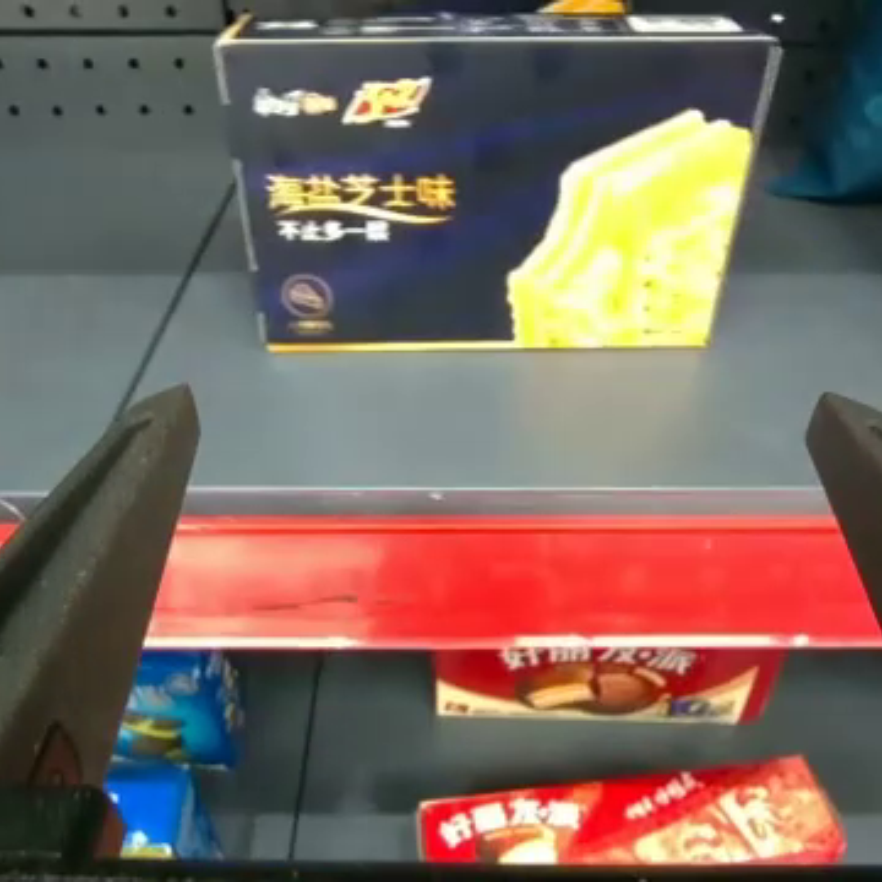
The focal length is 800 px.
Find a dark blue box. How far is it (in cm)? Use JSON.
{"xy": [493, 182], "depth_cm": 24.6}
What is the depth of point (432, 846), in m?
0.470
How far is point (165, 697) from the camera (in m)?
0.491
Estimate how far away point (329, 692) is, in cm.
59.8
